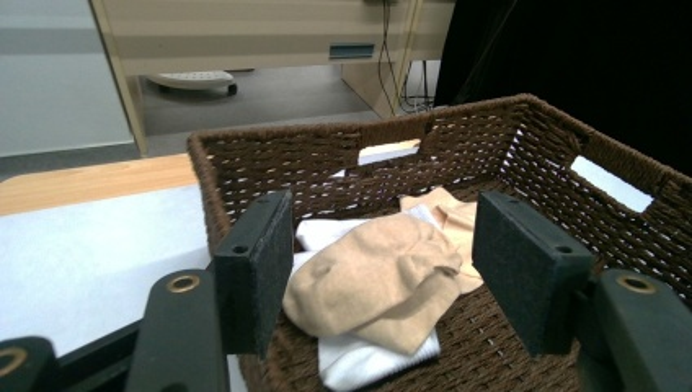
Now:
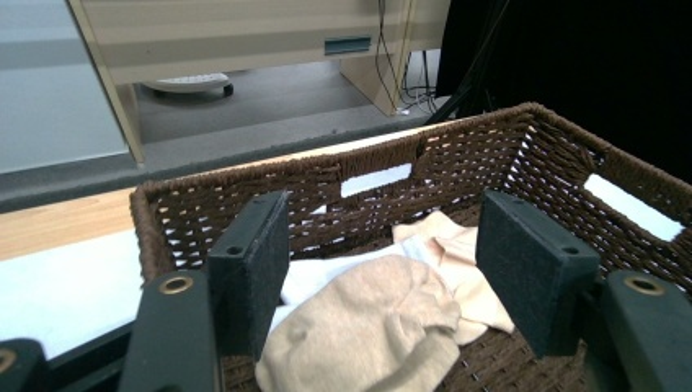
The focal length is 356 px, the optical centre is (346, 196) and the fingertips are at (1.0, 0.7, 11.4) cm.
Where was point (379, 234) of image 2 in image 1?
[388, 204]
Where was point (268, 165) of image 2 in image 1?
[300, 126]
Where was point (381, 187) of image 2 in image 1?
[392, 159]
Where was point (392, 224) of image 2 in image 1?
[399, 196]
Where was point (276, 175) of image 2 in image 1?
[306, 136]
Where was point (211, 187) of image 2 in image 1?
[252, 140]
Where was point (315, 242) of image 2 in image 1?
[332, 206]
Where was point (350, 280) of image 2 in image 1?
[366, 230]
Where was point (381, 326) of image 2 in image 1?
[394, 265]
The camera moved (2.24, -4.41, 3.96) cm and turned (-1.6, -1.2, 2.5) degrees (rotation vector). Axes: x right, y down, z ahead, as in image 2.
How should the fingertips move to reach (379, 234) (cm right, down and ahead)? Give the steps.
Same point in image 1: (388, 204)
Lens distortion: small
Without the rotation = (388, 204) rotated by (1.6, 1.2, -2.5) degrees = (396, 192)
Shift in y = 192 - 234 = -42 px
Pixels from centre = 192 - 196 = -4 px
Depth = (focal length * move down - pixels from centre * move ahead) / shift = (356 * (-4.41) - (-4) * 3.96) / (-42) = (-1569.96 - (-15.84)) / (-42) = -1554.12 / (-42) = 37.0 cm
Right of the camera = (x - centre x) * depth / focal length = (379 - 346) * 37.0 / 356 = 3.4 cm
Down from the camera = (y - centre y) * depth / focal length = (234 - 196) * 37.0 / 356 = 3.9 cm
Offset = (right, down, depth) - fingertips = (3.4, 3.9, 37.0) - (1.0, 0.7, 11.4) = (2.4, 3.2, 25.6) cm
Would the fingertips close on that exact spot? no
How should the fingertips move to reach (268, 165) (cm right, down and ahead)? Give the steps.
Same point in image 1: (300, 126)
Lens distortion: small
Without the rotation = (300, 126) rotated by (1.6, 1.2, -2.5) degrees = (304, 118)
Shift in y = 118 - 165 = -47 px
Pixels from centre = 118 - 196 = -78 px
Depth = (focal length * move down - pixels from centre * move ahead) / shift = (356 * (-4.41) - (-78) * 3.96) / (-47) = (-1569.96 - (-308.88)) / (-47) = -1261.08 / (-47) = 26.8 cm
Right of the camera = (x - centre x) * depth / focal length = (268 - 346) * 26.8 / 356 = -5.9 cm
Down from the camera = (y - centre y) * depth / focal length = (165 - 196) * 26.8 / 356 = -2.3 cm
Offset = (right, down, depth) - fingertips = (-5.9, -2.3, 26.8) - (1.0, 0.7, 11.4) = (-6.9, -3.0, 15.4) cm
Would the fingertips close on that exact spot? no
